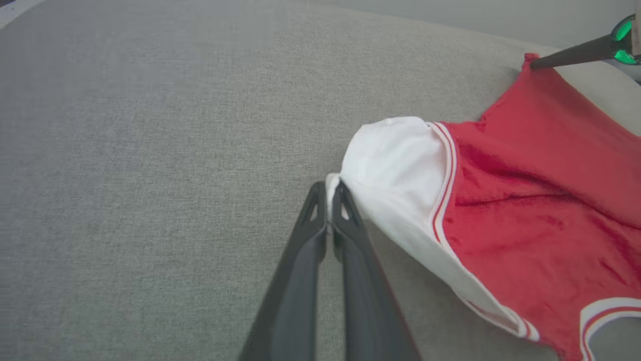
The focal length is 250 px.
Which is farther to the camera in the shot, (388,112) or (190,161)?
(388,112)

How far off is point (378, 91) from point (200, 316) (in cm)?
22.7

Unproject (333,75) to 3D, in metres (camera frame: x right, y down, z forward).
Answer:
(0.013, -0.095, 0.239)

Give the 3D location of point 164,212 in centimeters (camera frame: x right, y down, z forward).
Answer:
(-9.7, 2.5, 15.1)

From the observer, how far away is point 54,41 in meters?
0.21

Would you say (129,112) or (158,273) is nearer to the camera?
(158,273)

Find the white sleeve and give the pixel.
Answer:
(395, 165)

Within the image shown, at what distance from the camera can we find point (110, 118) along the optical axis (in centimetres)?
17.7

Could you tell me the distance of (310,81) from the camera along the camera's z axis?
0.23 metres

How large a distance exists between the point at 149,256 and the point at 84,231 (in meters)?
0.04

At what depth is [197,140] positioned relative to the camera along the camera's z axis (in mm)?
178

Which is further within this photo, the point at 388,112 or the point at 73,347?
the point at 388,112

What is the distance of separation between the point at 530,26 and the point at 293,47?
634 millimetres

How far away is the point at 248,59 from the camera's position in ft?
0.76

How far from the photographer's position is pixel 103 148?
0.539ft

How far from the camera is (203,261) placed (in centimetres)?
14.3

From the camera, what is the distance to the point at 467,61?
30.5 centimetres

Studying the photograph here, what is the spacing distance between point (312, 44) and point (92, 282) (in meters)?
0.27
